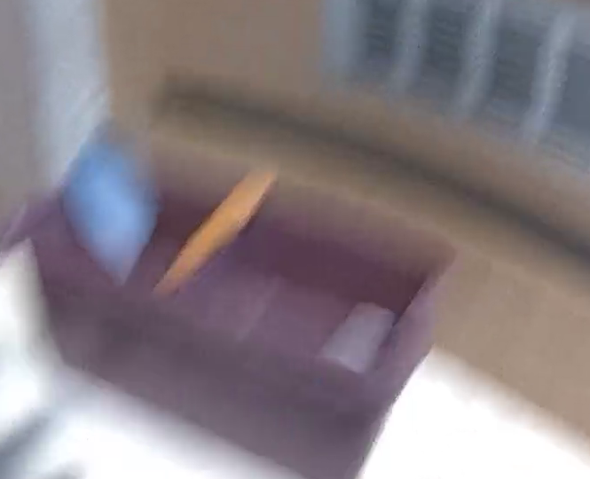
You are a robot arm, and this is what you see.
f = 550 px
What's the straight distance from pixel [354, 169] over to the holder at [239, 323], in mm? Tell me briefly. The real-world distance between pixel [354, 169] and the holder at [239, 323] is approximately 177 millimetres.
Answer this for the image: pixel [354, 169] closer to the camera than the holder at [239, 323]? No
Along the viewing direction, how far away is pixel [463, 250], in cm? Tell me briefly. The distance from the camera to pixel [463, 250] is 31 centimetres.
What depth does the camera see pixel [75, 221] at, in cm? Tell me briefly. Pixel [75, 221] appears at a camera distance of 26 centimetres.
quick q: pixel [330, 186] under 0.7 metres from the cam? Yes
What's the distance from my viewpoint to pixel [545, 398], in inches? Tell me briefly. In this image, the depth of pixel [545, 398] is roughly 12 inches.
